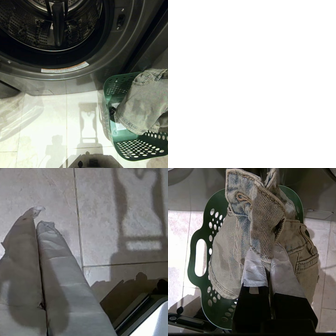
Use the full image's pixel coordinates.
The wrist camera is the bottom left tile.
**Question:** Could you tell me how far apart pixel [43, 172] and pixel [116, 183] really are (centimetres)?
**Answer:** approx. 18.3 centimetres

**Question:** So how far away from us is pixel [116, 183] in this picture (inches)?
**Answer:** approx. 29.2 inches

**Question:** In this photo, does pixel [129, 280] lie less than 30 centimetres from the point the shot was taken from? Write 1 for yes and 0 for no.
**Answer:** 0

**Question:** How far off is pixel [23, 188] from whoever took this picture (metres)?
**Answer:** approx. 0.680 metres

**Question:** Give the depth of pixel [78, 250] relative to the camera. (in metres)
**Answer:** approx. 0.707 metres

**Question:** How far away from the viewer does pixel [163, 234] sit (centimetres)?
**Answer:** approx. 76.1 centimetres

